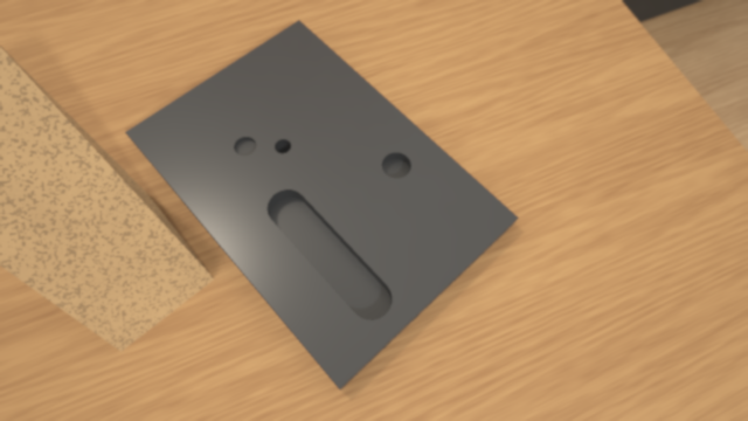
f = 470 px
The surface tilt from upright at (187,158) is 90 degrees.
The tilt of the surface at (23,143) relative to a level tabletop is 61 degrees.
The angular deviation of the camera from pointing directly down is 23 degrees.
